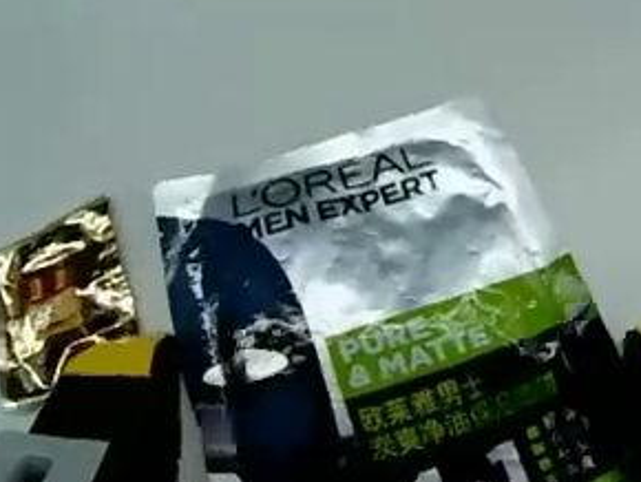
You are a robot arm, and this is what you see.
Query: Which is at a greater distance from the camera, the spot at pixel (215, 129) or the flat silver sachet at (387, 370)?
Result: The spot at pixel (215, 129).
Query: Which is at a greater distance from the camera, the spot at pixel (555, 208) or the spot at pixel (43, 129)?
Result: The spot at pixel (43, 129).
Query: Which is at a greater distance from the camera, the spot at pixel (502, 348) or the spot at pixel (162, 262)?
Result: The spot at pixel (162, 262).
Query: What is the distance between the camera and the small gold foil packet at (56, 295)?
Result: 0.145 metres.
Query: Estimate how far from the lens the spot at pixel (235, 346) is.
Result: 0.128 metres.
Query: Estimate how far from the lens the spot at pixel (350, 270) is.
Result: 0.132 metres.
